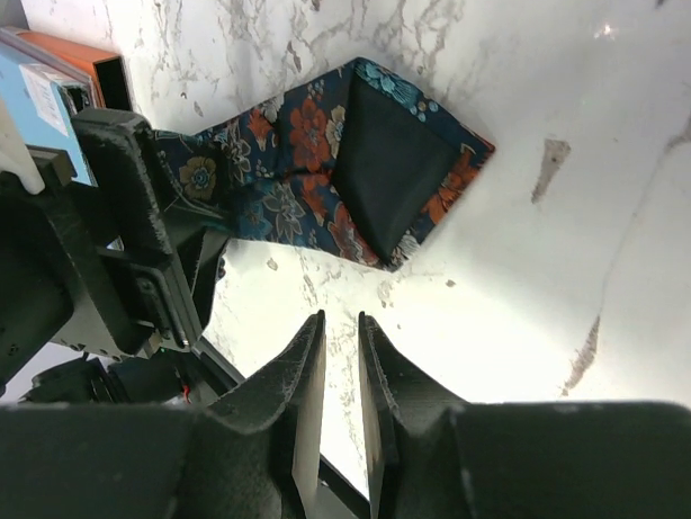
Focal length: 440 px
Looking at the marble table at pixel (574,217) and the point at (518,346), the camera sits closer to the marble table at pixel (574,217).
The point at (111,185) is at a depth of 0.148 metres.
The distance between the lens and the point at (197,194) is 0.242 metres.
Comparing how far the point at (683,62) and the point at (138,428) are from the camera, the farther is the point at (683,62).
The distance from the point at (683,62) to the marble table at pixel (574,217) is 0.045 metres.
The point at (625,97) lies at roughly 0.110 metres from the camera.
